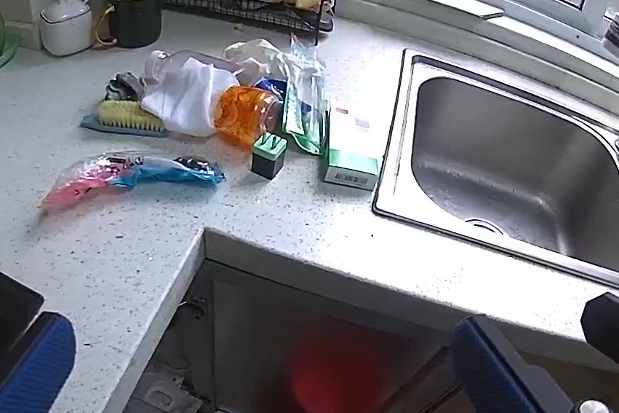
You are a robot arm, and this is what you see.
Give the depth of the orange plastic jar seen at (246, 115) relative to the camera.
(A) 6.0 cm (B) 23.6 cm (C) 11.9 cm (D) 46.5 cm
(D) 46.5 cm
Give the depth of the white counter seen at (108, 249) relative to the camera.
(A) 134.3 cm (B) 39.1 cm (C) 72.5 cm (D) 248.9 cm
(B) 39.1 cm
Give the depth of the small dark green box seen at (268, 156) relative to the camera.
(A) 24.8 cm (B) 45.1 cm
(B) 45.1 cm
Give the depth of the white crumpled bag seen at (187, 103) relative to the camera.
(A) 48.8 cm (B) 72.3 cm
(A) 48.8 cm
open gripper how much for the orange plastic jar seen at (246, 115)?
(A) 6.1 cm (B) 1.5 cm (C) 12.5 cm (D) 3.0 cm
(A) 6.1 cm
